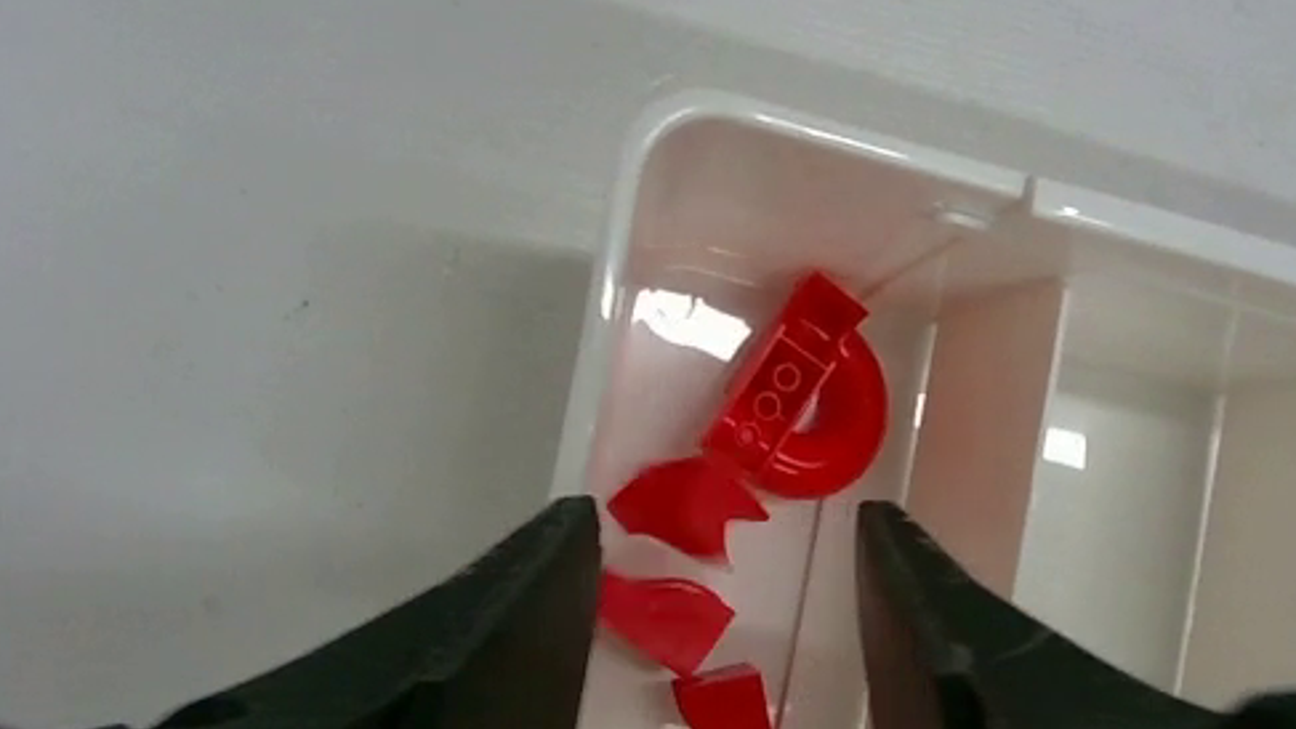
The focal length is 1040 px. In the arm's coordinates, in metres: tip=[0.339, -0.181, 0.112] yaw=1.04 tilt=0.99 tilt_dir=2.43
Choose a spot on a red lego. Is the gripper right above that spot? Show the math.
Red lego: pixel (719, 701)
Spot straight below the gripper: (659, 511)
Offset right in the image ~ 0.013 m
Offset up in the image ~ -0.042 m
Image right, in the arm's axes = (cos(yaw), sin(yaw)) = (cos(1.04), sin(1.04)) = (0.506, 0.862)
Image up, in the arm's axes = (-sin(yaw), cos(yaw)) = (-0.862, 0.506)
Move = offset right * image right + offset up * image up = 0.013 * (0.506, 0.862) + (-0.042) * (-0.862, 0.506) = (0.043, -0.010) m
Goal = tip + move = (0.339, -0.181) + (0.043, -0.010) = (0.382, -0.191) m
Length of the move = sqrt(0.043**2 + (-0.010)**2) = 0.044 m
Lined up (within 0.02 m)? 0.044 >= 0.02, so no
